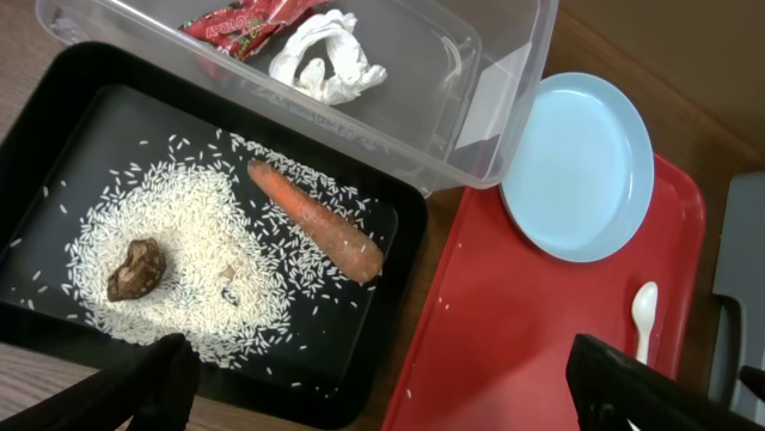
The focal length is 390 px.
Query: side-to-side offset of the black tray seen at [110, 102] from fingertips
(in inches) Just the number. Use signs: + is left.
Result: +8
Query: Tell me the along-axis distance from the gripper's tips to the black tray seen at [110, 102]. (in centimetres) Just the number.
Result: 22
